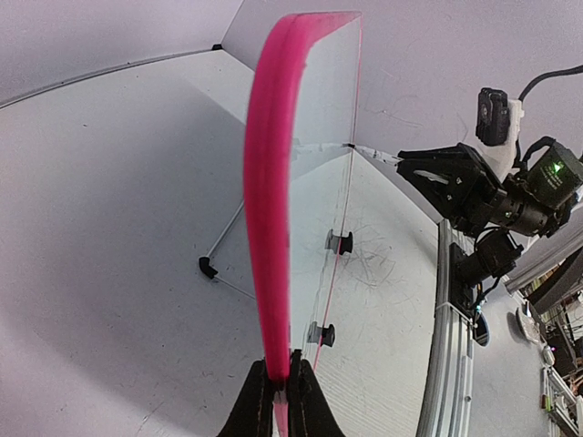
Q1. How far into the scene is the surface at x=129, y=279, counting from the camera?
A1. 10.7 in

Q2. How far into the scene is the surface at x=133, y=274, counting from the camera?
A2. 10.9 in

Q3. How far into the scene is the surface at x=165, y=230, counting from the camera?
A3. 12.9 in

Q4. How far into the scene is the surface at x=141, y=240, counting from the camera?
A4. 12.0 in

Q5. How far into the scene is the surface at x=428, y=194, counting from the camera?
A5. 11.8 in

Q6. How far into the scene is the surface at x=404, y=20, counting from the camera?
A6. 21.3 in

